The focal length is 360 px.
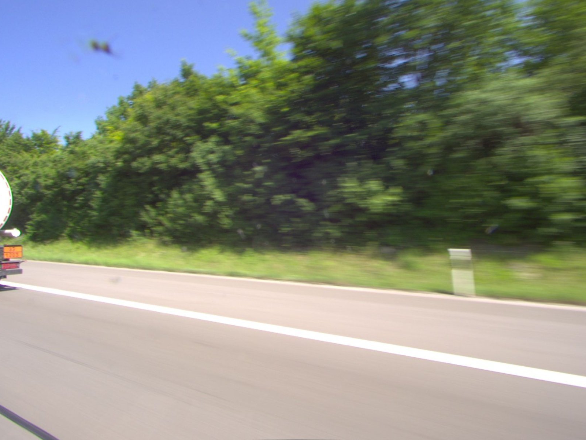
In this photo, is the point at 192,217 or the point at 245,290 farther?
the point at 192,217

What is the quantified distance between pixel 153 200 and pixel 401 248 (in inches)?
581

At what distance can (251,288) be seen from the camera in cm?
956

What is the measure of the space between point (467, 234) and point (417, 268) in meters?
2.05

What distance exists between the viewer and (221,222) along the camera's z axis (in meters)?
17.3

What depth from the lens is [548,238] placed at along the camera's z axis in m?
11.1

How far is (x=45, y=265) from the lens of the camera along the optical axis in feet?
53.6

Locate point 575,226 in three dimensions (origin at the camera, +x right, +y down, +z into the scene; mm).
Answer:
(8446, 174, 10676)

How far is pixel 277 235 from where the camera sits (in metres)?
16.1

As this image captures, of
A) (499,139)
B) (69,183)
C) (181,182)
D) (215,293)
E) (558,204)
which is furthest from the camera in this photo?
(69,183)

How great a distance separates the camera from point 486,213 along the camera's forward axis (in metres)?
11.8

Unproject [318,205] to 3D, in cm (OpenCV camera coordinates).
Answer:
(103, -56, 1466)

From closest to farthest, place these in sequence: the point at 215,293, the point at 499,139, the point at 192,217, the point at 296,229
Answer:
the point at 215,293 → the point at 499,139 → the point at 296,229 → the point at 192,217

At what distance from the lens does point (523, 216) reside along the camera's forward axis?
11.2m

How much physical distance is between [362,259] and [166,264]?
8.09 m

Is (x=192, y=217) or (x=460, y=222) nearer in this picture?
(x=460, y=222)

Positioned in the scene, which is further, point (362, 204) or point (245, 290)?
point (362, 204)

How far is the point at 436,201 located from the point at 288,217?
5951mm

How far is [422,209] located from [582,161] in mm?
4855

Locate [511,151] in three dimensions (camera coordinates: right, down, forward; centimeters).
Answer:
(722, -216, 1188)

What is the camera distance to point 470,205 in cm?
1179

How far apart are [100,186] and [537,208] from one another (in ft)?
79.4

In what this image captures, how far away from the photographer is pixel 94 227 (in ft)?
79.1
